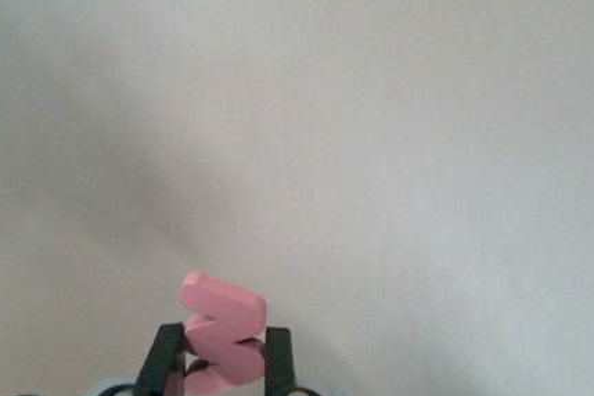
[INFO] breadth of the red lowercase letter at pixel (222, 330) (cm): 2
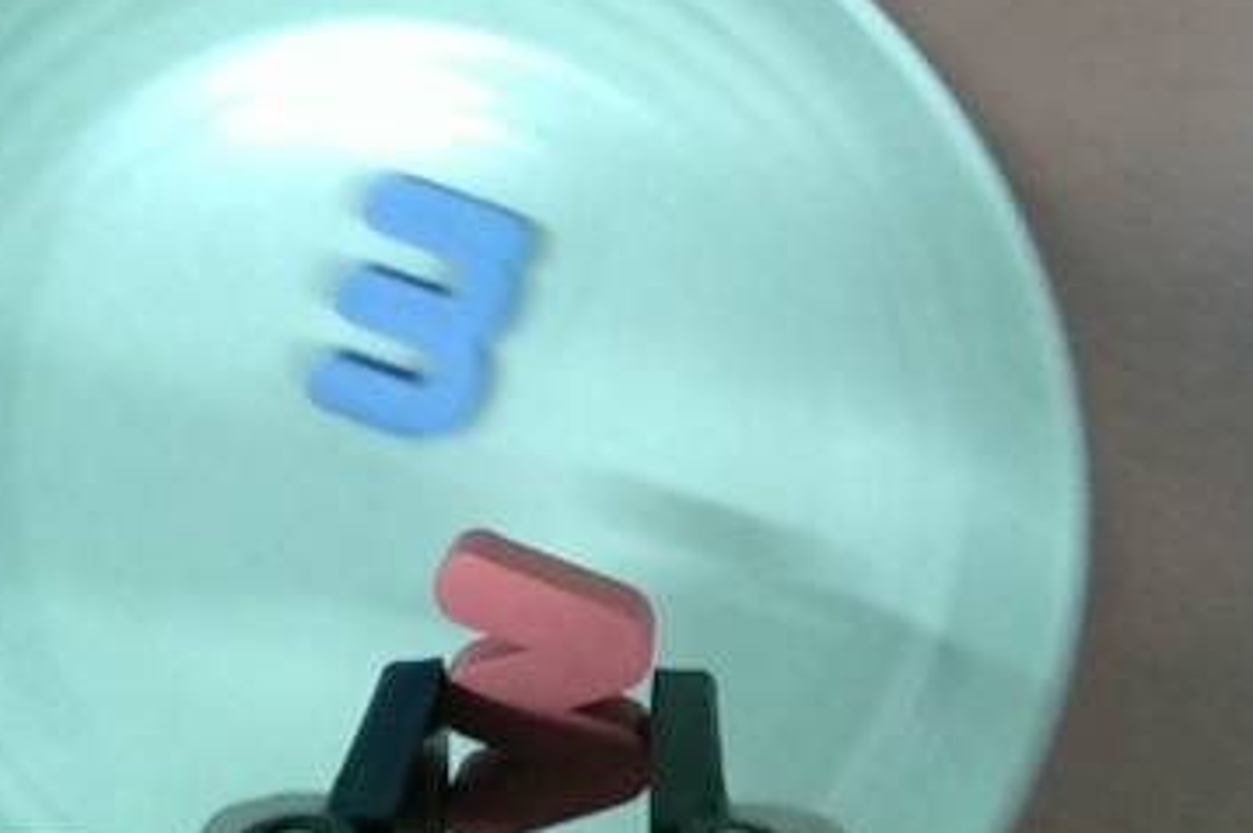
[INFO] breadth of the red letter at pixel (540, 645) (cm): 2
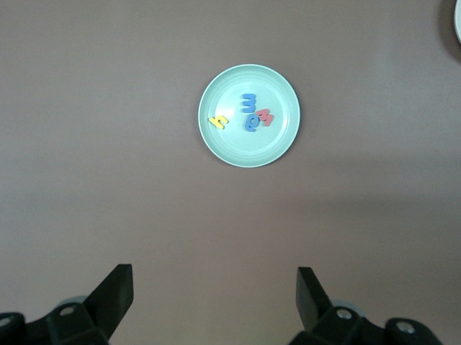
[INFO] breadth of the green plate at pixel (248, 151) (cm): 20
